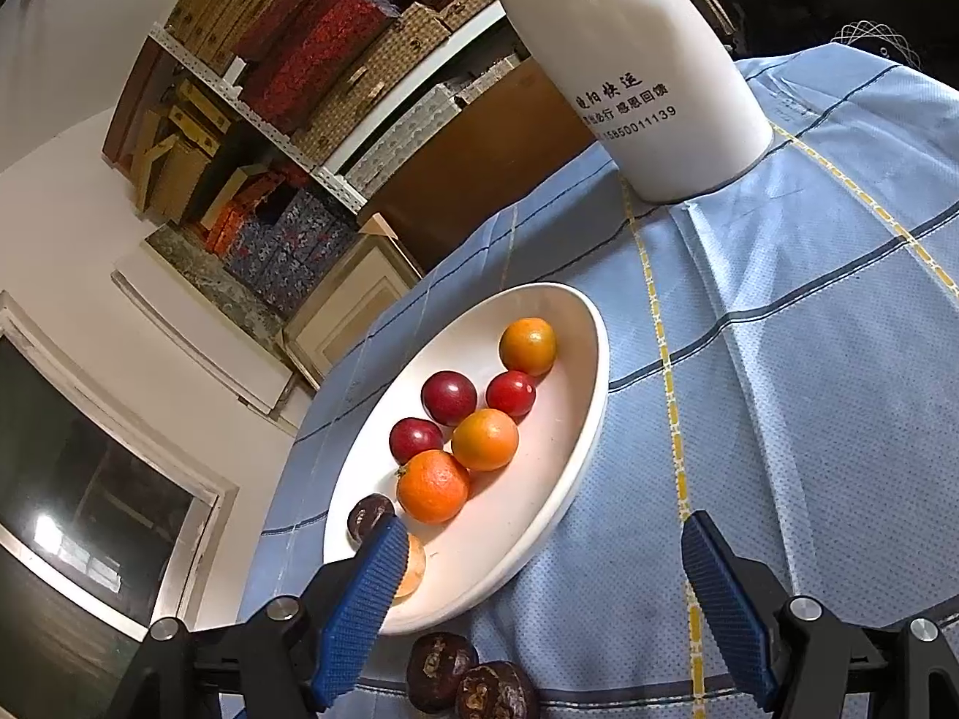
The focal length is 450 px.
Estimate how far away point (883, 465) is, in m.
0.130
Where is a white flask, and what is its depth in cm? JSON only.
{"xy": [615, 33], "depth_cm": 22.9}
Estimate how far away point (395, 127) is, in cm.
101.2
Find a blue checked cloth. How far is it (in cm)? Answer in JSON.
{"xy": [903, 406], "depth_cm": 13.4}
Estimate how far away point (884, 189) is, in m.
0.185
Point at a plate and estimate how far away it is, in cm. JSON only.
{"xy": [476, 551], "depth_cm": 23.7}
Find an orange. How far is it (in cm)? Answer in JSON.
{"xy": [432, 485], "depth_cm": 24.7}
